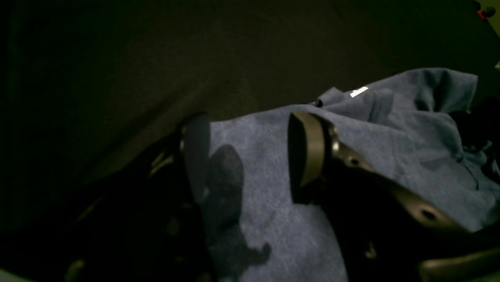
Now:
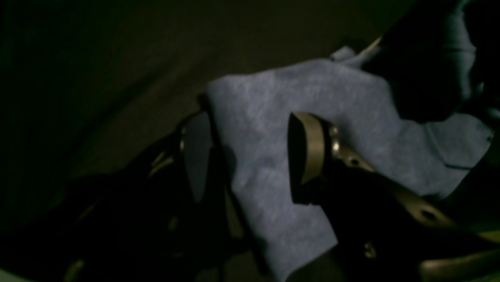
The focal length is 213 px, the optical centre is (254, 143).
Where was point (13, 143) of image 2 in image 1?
[14, 170]
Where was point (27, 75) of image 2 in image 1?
[32, 102]
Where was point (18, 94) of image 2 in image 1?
[22, 122]
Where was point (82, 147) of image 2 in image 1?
[79, 174]
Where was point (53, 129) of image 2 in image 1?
[53, 156]
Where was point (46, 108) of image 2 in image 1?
[47, 135]
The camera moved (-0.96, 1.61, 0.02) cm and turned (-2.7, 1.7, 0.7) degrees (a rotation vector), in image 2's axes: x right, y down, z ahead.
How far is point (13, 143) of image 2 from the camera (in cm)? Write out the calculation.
Match in image 1: (14, 170)
Lens distortion: too large to triangulate
Depth ≈ 15.9 cm
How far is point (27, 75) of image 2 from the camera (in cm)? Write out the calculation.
Match in image 1: (32, 102)
Lens distortion: too large to triangulate
Depth ≈ 17.5 cm
